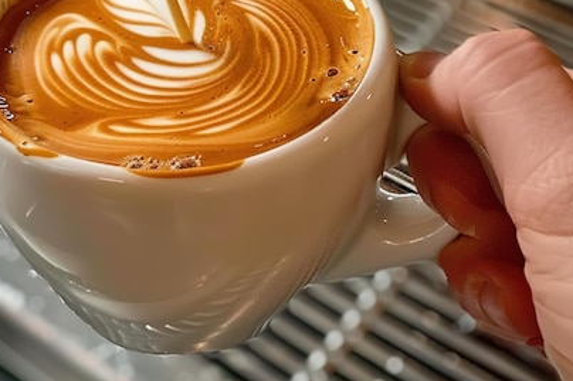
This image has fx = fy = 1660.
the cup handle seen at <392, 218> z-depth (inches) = 15
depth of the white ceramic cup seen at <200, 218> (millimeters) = 327
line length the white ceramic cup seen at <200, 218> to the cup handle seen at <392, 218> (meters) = 0.06
